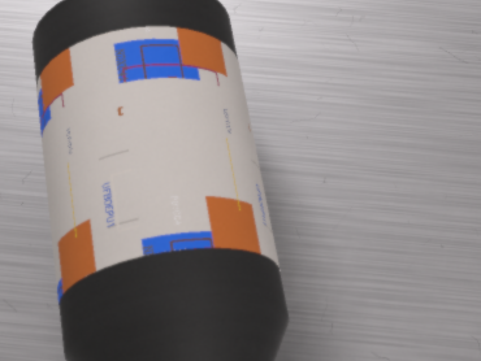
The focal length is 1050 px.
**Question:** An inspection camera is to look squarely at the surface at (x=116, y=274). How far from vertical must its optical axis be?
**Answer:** 20 deg

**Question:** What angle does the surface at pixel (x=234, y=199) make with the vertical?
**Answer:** 43 deg

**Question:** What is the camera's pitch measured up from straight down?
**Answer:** 25 deg

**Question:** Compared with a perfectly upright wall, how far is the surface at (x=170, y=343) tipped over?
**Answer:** 60 deg

